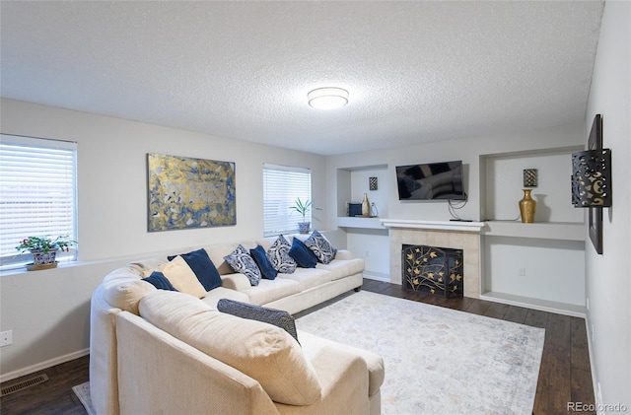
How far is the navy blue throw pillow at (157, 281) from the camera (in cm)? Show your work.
Opposite edges: (150, 274), (176, 290)
True size: about 25.2 cm
Size in pixels = sqrt((176 - 150)^2 + (290 - 274)^2) = 31 px
Focal length: about 300 px
Distance = focal length * true size / size in pixels = 300 * 25.2 / 31 = 243.9 cm
